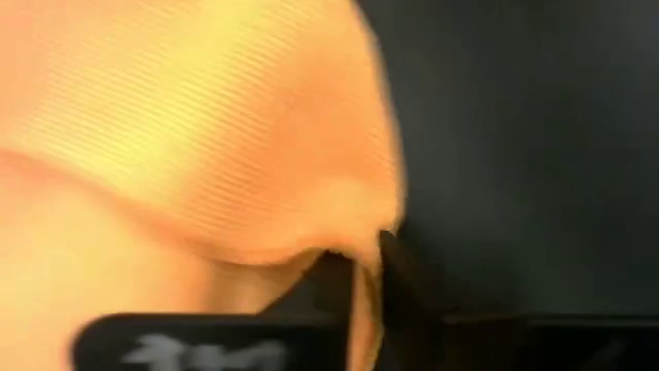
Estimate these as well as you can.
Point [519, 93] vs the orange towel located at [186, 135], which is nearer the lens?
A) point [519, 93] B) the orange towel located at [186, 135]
B) the orange towel located at [186, 135]

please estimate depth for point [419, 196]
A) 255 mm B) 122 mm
B) 122 mm

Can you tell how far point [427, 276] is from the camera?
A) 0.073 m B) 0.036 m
A) 0.073 m

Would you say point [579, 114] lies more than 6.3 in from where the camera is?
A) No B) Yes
A) No

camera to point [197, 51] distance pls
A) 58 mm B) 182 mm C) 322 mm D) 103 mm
D) 103 mm

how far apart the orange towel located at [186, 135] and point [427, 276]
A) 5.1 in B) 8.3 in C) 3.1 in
C) 3.1 in

